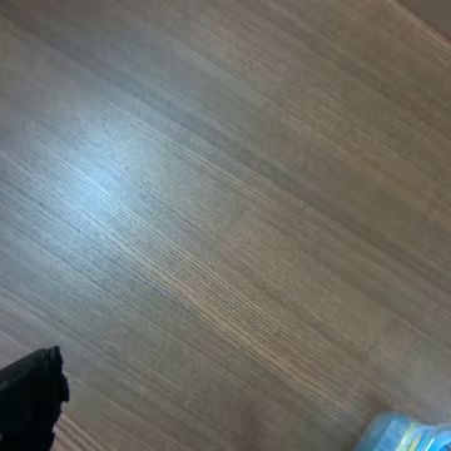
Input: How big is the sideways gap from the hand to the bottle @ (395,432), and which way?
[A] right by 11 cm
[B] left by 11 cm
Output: [A]
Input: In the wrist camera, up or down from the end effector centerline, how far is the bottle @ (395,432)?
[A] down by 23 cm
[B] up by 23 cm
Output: [A]
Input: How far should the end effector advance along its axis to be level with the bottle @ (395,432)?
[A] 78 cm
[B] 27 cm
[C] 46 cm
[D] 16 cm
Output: [D]
